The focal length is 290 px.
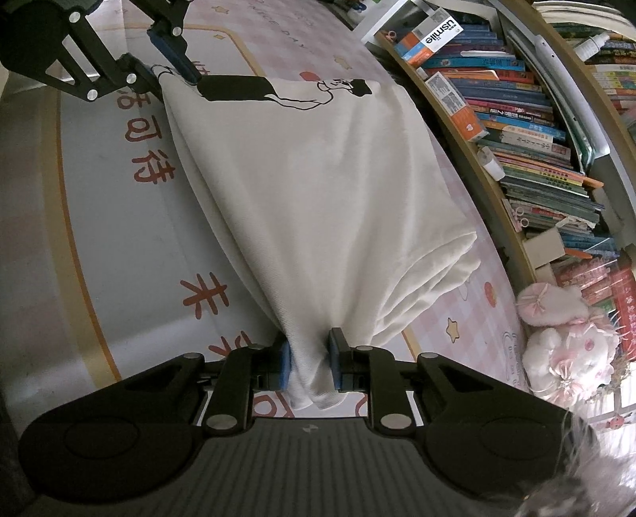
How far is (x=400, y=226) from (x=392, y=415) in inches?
7.27

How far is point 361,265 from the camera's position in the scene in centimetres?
18.2

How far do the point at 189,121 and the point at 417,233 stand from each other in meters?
0.19

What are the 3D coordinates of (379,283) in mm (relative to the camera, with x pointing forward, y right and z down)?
(178, 43, 11)

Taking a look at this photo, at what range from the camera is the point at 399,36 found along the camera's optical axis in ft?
1.57

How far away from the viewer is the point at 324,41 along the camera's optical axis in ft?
1.26

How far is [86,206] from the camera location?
129 millimetres

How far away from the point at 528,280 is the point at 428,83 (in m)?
0.40

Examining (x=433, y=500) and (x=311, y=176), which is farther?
(x=311, y=176)

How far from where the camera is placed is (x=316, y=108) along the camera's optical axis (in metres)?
0.24

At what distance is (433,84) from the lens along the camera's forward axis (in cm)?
44.6

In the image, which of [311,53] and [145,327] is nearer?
[145,327]

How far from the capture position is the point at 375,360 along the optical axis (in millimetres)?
87

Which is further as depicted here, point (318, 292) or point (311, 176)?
point (311, 176)

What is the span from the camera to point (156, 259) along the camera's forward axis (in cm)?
14.3

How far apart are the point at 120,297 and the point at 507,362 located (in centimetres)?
42.8

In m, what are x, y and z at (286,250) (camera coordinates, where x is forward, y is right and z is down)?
(0.148, -0.010, -0.008)

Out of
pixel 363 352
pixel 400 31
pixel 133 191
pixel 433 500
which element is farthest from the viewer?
pixel 400 31

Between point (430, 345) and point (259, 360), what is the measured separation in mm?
192

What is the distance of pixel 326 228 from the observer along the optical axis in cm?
17.3

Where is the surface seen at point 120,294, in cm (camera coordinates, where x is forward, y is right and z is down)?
(12.6, -9.2, 1.4)

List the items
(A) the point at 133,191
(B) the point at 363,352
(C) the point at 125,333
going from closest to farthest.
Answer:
(B) the point at 363,352
(C) the point at 125,333
(A) the point at 133,191

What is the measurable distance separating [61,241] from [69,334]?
49 mm
